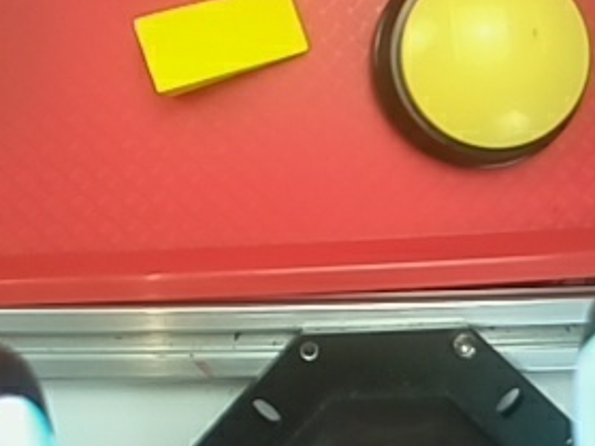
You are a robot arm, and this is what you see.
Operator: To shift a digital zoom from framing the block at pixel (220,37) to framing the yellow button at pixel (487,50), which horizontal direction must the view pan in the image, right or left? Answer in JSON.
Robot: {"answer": "right"}
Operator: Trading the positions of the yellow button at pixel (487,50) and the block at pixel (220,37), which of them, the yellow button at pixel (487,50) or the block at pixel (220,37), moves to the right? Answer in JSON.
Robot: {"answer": "the block"}
